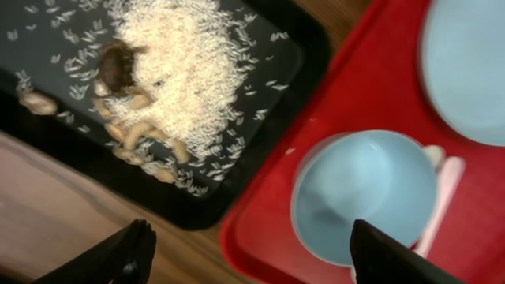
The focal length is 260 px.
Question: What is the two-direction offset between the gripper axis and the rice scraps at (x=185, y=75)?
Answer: 5.4 cm to the left, then 3.0 cm up.

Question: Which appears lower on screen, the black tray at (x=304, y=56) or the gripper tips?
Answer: The gripper tips.

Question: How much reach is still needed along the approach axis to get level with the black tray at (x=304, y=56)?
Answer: About 15.3 cm.

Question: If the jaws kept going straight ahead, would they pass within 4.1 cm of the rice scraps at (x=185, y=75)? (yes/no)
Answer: No.

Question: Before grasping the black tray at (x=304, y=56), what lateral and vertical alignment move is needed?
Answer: 4.3 cm to the right, then 4.3 cm up.

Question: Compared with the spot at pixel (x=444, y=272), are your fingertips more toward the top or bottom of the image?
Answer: Top.

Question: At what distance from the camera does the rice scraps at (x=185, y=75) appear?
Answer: About 20.9 cm.

